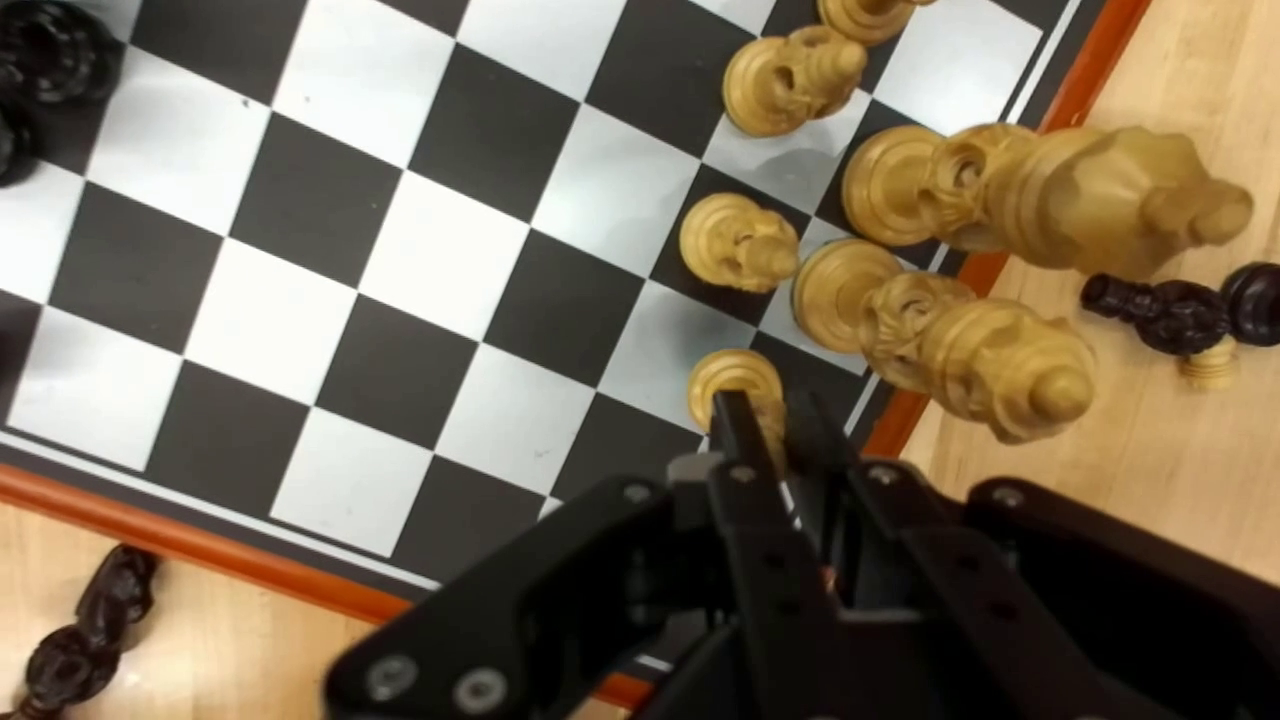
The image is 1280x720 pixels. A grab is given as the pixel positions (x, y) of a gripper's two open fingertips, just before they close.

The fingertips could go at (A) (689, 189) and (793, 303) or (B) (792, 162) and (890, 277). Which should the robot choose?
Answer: A

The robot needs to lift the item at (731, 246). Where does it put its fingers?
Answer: [[687, 203], [800, 280]]

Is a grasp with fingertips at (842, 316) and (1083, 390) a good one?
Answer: Yes

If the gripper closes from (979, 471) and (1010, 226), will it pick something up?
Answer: No

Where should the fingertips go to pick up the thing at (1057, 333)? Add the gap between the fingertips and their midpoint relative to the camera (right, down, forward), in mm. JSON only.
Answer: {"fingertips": [[823, 338], [1106, 363]], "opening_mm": 67, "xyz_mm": [73, -2, 164]}

